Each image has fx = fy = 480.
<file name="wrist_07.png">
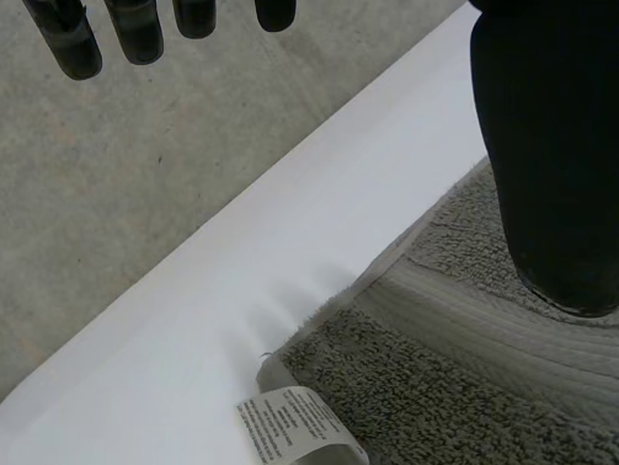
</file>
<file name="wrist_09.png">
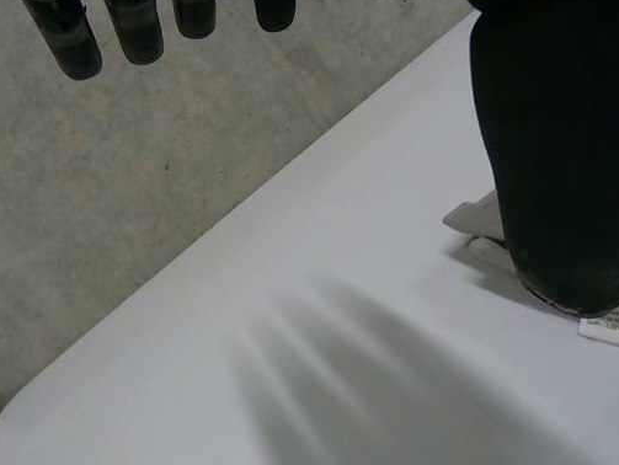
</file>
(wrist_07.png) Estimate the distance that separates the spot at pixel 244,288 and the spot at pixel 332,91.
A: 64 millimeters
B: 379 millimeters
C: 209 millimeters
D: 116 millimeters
B
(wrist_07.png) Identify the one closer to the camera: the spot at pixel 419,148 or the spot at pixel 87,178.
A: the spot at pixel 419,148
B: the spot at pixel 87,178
A
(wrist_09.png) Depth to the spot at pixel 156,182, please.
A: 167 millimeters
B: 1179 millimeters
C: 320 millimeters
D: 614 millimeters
D
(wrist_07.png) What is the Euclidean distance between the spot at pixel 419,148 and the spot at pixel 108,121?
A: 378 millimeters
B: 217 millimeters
A
